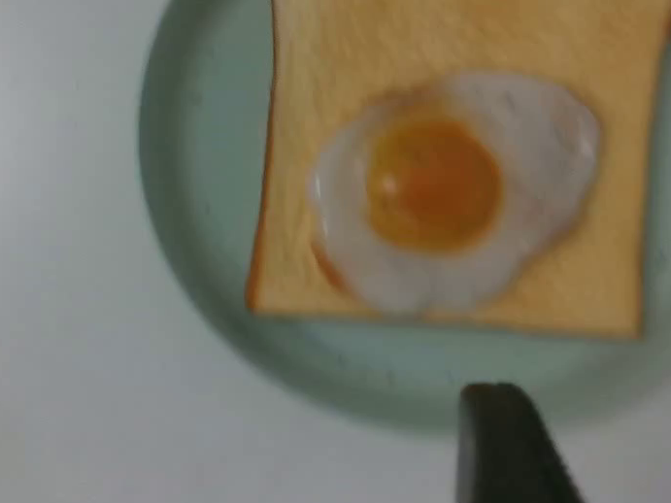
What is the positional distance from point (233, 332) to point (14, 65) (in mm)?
103

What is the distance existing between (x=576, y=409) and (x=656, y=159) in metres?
0.080

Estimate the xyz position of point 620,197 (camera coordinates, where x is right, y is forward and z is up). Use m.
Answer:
(0.080, 0.254, 0.015)

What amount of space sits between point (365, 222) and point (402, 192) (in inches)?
0.52

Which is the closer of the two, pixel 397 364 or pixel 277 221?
pixel 277 221

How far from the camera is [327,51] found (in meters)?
0.240

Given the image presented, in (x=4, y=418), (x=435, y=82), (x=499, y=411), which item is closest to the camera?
(x=499, y=411)

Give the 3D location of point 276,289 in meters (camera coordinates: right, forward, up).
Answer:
(-0.017, 0.248, -0.011)

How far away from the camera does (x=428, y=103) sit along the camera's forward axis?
0.793 ft

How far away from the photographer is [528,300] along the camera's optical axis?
9.98 inches

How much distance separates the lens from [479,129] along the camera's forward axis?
0.798ft

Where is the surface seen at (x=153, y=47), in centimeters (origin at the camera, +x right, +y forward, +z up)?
(-5.2, 24.7, 5.8)

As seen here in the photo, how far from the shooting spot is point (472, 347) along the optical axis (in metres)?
0.270

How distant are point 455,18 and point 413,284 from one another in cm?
7.4

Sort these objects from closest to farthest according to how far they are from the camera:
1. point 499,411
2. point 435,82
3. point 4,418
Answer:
point 499,411 → point 435,82 → point 4,418

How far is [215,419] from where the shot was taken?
26.9 cm

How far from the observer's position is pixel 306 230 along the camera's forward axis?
0.807 ft

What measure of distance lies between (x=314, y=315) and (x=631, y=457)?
0.369ft

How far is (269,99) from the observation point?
0.260m

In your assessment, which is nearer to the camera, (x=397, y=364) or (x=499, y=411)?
(x=499, y=411)

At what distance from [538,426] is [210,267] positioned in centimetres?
17.1

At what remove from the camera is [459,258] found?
0.249 m

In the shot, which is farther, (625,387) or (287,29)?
(625,387)
